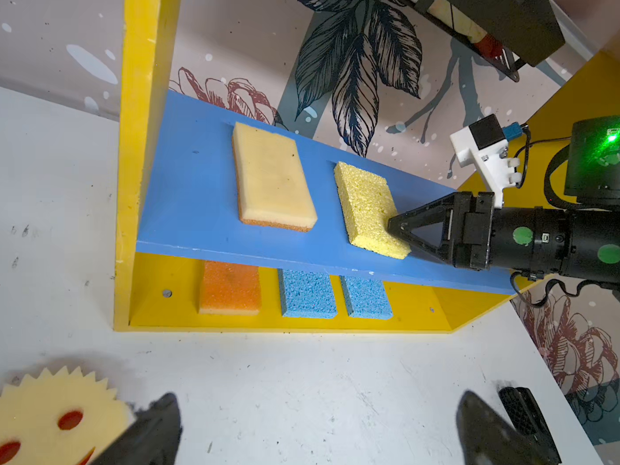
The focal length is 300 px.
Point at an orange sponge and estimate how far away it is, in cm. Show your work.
Location: (231, 289)
Endpoints: (200, 287), (260, 290)
Size in pixels = √((260 − 200)² + (290 − 287)²) = 60 px
True size ≈ 6.9 cm
Distance from the camera = focal length × true size / size in pixels = 300 × 6.9 / 60 = 34.5 cm
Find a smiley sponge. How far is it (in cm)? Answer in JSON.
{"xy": [23, 435], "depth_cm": 20.6}
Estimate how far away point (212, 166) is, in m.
0.292
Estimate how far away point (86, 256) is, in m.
0.327
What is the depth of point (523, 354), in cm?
60.2
